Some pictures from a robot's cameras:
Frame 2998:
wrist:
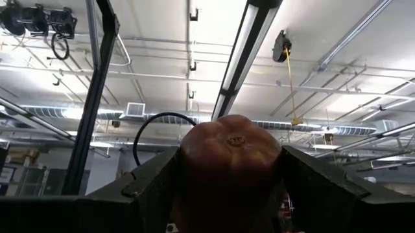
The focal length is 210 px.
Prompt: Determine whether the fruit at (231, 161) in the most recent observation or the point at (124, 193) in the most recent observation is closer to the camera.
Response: The point at (124, 193) in the most recent observation.

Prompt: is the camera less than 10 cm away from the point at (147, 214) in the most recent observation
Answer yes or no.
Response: Yes.

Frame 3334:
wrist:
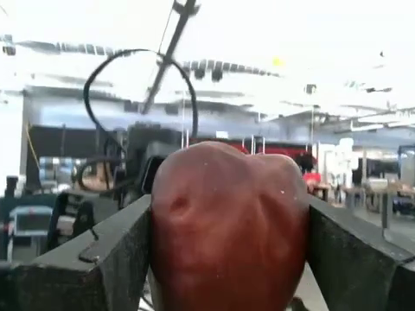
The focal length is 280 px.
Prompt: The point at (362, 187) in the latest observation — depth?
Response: Approximately 343.2 cm.

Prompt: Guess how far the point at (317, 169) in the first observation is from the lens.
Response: Approximately 7.4 cm.

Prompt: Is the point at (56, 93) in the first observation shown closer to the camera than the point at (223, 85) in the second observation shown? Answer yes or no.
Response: Yes.

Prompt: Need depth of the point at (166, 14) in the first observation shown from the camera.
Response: Approximately 225.4 cm.

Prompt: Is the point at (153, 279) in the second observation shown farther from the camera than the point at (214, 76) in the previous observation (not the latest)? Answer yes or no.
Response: No.

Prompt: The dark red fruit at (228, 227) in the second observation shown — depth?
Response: Approximately 8.7 cm.

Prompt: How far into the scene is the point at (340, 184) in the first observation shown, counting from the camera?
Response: Approximately 6.3 cm.

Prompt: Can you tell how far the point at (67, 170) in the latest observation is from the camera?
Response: Approximately 246.2 cm.

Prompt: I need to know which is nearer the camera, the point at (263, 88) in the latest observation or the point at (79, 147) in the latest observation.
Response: The point at (79, 147) in the latest observation.

